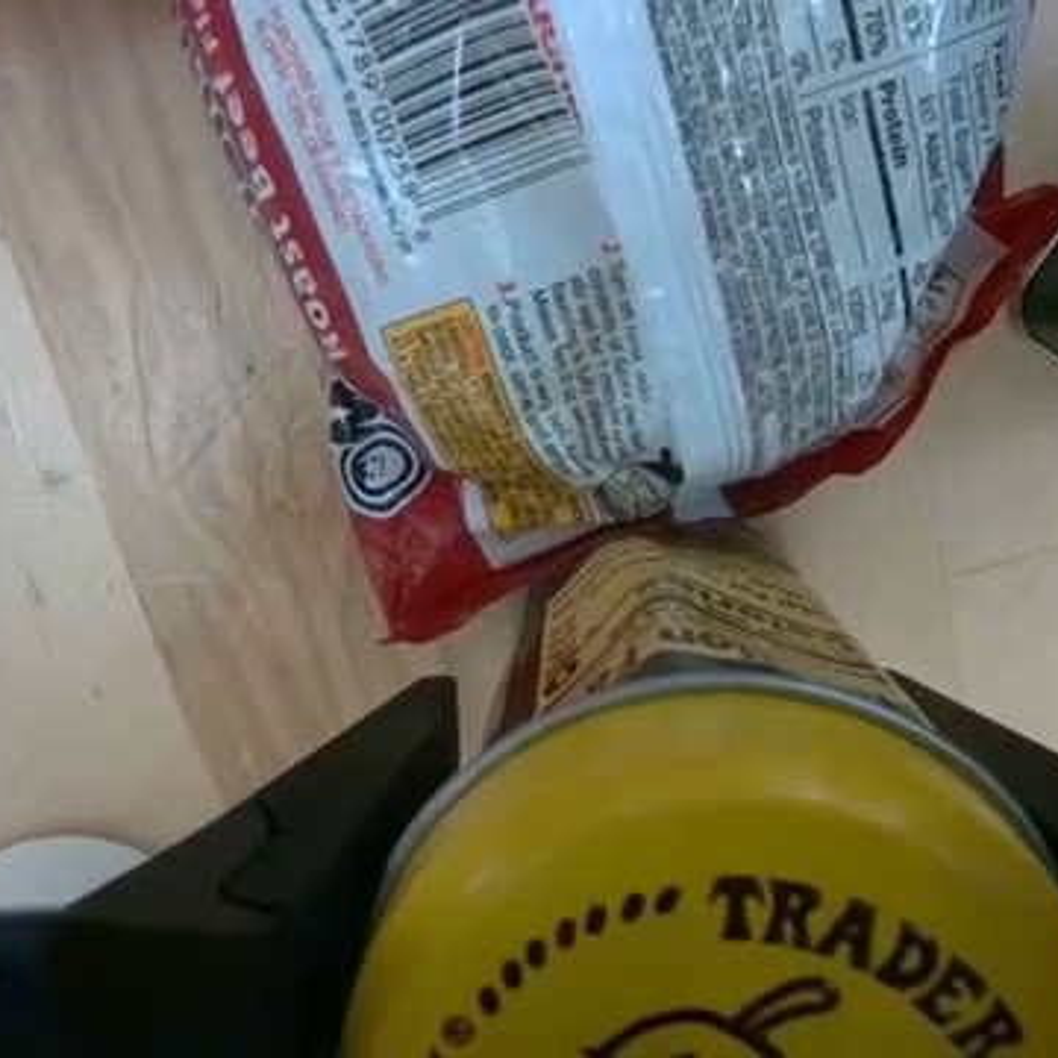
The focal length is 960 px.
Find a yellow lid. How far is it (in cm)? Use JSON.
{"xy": [724, 883], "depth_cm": 5.5}
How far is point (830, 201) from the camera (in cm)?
11.0
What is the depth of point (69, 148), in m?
0.139
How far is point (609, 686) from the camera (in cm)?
6.7
